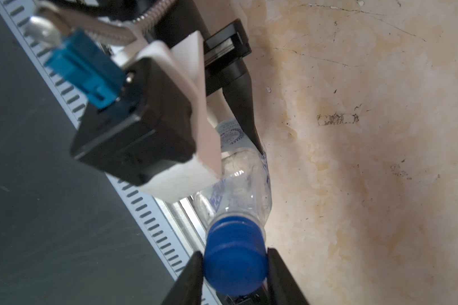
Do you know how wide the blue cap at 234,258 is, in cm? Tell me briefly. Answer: About 2.8 centimetres.
